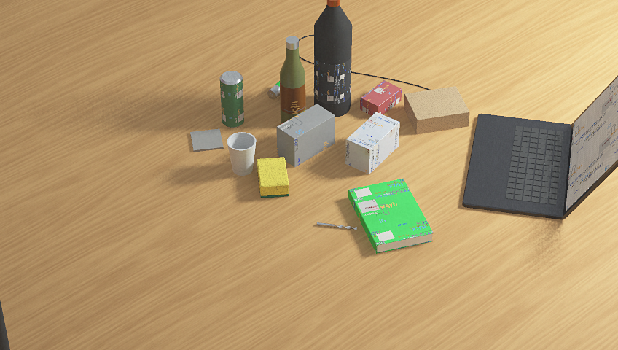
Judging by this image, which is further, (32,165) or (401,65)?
(401,65)

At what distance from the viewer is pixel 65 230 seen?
3.075 meters

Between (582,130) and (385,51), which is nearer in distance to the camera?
(582,130)

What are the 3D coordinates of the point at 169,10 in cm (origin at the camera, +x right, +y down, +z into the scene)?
(-36.8, -43.3, 372.6)

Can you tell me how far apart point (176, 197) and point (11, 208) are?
36.5 cm

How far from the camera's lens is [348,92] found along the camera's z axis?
11.013ft

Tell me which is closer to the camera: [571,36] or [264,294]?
[264,294]

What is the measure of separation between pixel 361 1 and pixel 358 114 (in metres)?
0.492

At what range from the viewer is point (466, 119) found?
10.937 feet

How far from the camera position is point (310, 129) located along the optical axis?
126.26 inches

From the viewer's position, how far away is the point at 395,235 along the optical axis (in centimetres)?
302.4

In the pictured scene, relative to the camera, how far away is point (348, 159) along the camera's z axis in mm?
3229

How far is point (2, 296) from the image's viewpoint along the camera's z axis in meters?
2.921

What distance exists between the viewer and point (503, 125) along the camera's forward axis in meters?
3.335

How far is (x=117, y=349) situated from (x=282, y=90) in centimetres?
79.4

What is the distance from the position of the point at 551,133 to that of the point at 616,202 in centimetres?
25.6

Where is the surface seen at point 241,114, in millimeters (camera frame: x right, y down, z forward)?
(-159, -143, 3329)
